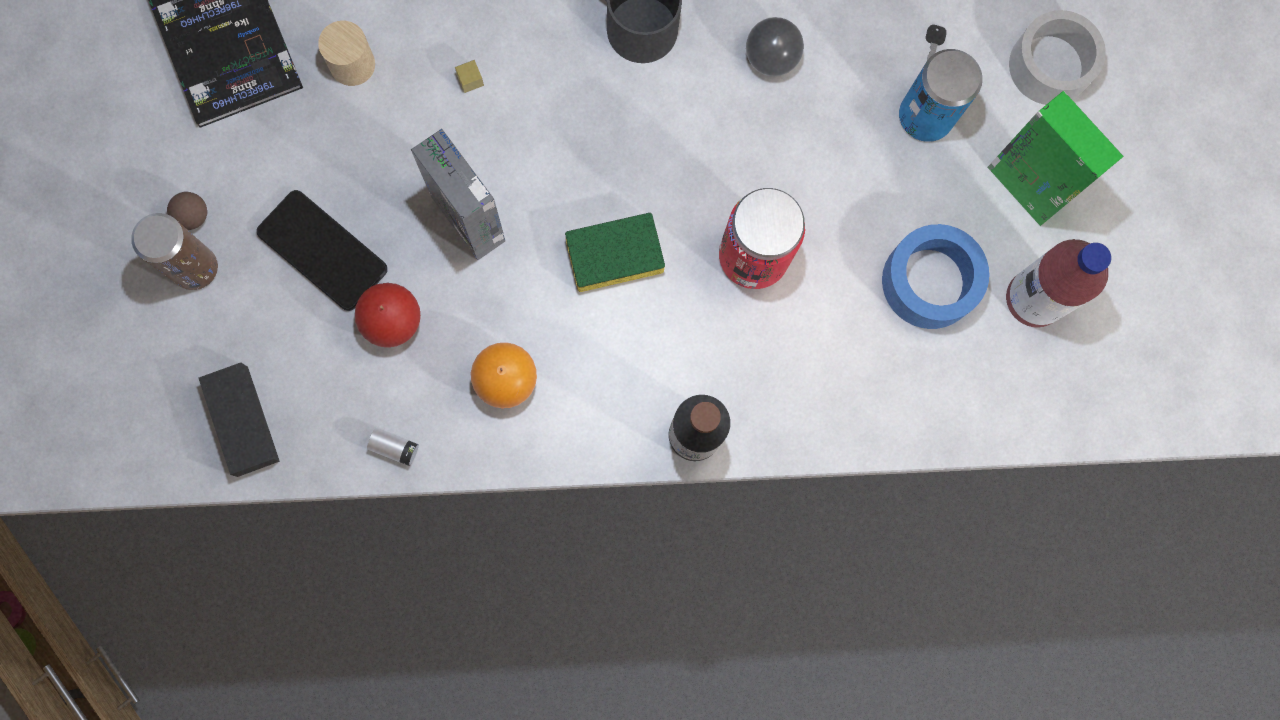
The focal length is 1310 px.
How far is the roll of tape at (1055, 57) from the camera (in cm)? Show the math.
True span ~ 11.0 cm
Edge pixels: (1021, 92), (1091, 22)
Span in pixels = sqrt((1091 - 1021)**2 + (92 - 22)**2) = 99 px
Distance = focal length * true span / span in pixels = 1310 * 11.0 / 99 = 145.6 cm
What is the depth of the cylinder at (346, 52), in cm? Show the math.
True span ~ 7.4 cm
Edge pixels: (332, 23), (362, 83)
Span in pixels = sqrt((362 - 332)**2 + (83 - 23)**2) = 67 px
Distance = focal length * true span / span in pixels = 1310 * 7.4 / 67 = 144.7 cm
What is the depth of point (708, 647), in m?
2.296
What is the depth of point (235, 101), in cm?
151.0
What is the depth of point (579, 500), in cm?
233.4
